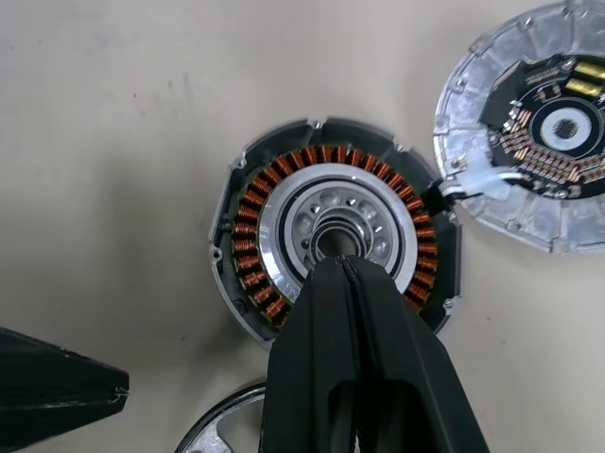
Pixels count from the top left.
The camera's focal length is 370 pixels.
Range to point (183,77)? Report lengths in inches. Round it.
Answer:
Approx. 6 inches
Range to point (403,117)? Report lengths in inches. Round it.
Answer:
Approx. 7 inches
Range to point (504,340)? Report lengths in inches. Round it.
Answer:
Approx. 6 inches
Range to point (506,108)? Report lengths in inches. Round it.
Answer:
Approx. 5 inches
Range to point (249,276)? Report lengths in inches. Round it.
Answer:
Approx. 5 inches
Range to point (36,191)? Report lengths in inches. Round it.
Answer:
Approx. 5 inches
